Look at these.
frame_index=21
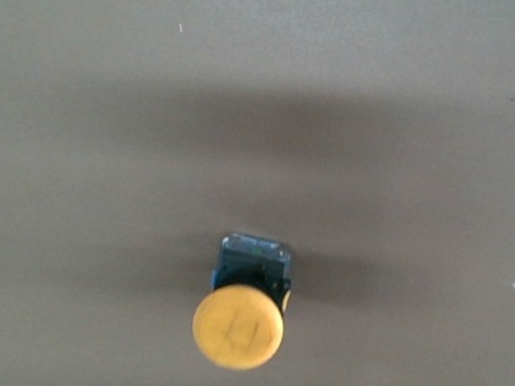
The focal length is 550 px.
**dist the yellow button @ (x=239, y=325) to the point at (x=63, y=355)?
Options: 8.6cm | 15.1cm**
15.1cm

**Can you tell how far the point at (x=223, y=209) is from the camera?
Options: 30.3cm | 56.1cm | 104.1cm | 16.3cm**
30.3cm

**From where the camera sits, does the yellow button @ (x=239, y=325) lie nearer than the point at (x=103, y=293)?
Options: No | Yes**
Yes

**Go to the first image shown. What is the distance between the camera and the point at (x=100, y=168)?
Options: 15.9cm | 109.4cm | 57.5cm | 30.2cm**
30.2cm

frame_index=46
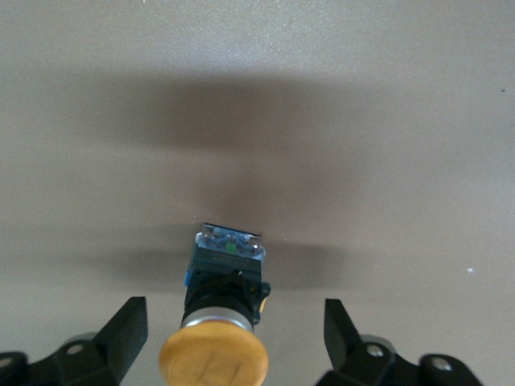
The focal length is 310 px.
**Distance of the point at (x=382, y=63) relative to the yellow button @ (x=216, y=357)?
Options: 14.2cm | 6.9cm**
14.2cm

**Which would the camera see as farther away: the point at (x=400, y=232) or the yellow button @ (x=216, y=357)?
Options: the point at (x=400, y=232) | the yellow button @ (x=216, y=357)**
the point at (x=400, y=232)

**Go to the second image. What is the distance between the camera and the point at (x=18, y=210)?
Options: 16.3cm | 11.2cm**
16.3cm

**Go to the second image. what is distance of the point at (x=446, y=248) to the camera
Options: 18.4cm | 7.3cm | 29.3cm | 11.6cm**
18.4cm

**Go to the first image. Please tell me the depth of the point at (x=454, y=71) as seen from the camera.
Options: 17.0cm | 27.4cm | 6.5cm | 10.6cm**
27.4cm

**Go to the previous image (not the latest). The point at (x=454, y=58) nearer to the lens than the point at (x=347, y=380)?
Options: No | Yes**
Yes

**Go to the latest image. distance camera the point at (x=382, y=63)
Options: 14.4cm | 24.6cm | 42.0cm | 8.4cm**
14.4cm

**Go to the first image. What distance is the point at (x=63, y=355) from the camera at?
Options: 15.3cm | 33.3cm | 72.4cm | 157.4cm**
33.3cm

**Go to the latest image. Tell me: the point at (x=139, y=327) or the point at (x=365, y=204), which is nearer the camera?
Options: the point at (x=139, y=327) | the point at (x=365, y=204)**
the point at (x=139, y=327)

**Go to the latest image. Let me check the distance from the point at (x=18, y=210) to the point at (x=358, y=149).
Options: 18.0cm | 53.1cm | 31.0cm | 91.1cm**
18.0cm

